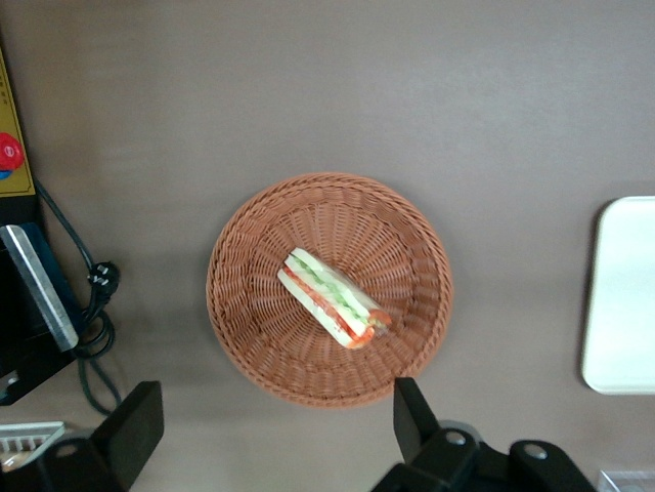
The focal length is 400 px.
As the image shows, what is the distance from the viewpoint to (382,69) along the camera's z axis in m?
0.47

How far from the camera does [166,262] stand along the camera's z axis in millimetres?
530

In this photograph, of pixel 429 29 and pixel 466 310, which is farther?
pixel 466 310

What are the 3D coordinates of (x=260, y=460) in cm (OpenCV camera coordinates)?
(-10.4, 31.3, 59.0)

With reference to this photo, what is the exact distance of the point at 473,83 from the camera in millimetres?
474

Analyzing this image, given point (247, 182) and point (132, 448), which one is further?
point (247, 182)

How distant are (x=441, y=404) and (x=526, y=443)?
1.639ft

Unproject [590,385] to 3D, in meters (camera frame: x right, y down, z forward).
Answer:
(0.357, 0.185, 0.542)

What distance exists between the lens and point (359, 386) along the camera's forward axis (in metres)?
0.51

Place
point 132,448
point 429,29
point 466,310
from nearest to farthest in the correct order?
point 132,448 < point 429,29 < point 466,310

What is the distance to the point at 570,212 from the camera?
50.2 centimetres

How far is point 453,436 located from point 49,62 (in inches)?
23.69

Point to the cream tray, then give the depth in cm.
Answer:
[624,297], 51.8 cm

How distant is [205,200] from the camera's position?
0.51 meters

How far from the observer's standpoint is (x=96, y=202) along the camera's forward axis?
51.6 centimetres

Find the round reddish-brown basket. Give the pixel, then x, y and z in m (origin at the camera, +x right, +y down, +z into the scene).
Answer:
(256, 308), at (-0.097, 0.075, 0.523)

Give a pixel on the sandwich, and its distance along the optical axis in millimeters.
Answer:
(337, 297), 430 millimeters

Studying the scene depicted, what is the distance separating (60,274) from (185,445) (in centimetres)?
30.2

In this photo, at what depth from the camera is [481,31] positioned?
0.46 meters

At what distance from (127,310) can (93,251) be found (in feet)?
0.30
